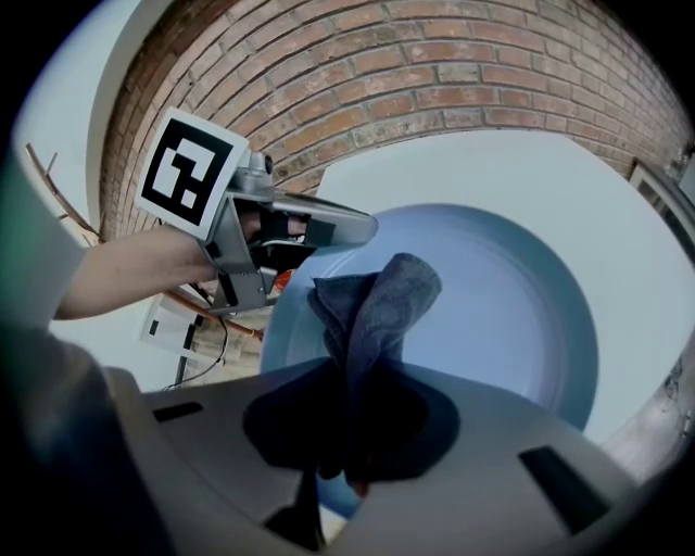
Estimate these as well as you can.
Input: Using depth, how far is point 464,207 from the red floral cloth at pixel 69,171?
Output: This photo doesn't show any red floral cloth.
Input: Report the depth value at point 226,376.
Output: In this image, the depth of point 226,376 is roughly 108.8 centimetres.
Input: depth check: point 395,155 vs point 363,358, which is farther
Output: Checking point 395,155 against point 363,358, the farther from the camera turns out to be point 395,155.
